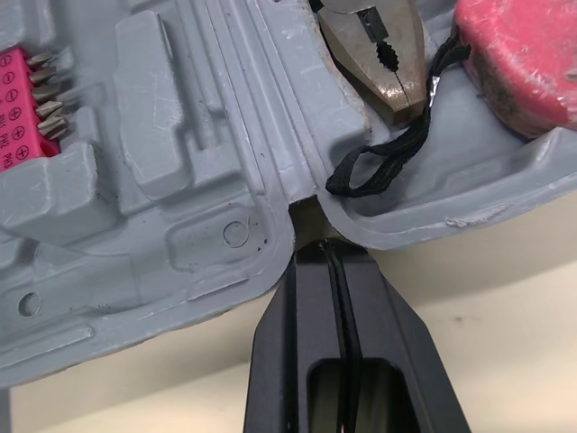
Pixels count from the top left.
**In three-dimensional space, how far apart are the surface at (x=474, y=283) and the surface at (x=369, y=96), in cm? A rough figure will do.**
6 cm

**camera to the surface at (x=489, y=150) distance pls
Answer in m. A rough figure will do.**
0.10 m

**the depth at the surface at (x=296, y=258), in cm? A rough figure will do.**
8 cm

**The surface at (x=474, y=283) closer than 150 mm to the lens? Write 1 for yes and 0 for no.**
1

